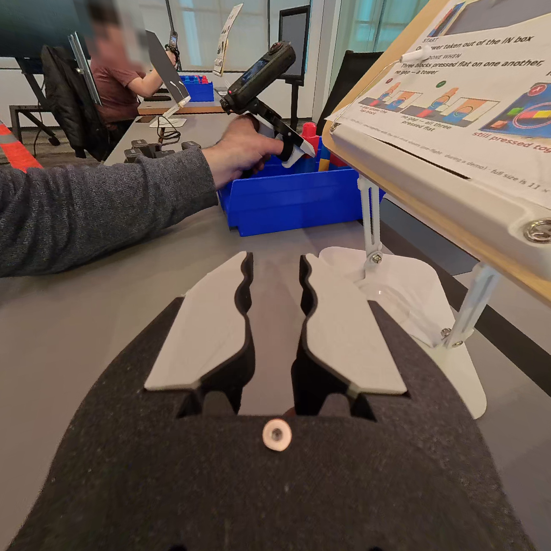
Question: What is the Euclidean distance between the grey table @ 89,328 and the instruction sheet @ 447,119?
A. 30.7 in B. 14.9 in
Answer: B. 14.9 in

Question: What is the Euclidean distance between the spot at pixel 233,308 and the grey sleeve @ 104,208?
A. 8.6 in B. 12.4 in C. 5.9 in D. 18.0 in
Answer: B. 12.4 in

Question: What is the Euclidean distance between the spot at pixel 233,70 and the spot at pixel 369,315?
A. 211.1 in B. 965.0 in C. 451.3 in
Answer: A. 211.1 in

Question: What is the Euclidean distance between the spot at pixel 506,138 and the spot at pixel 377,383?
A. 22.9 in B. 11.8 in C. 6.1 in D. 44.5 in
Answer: C. 6.1 in

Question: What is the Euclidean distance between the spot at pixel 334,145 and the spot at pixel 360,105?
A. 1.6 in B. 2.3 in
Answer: A. 1.6 in

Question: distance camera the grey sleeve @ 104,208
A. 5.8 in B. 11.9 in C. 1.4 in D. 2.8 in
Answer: B. 11.9 in

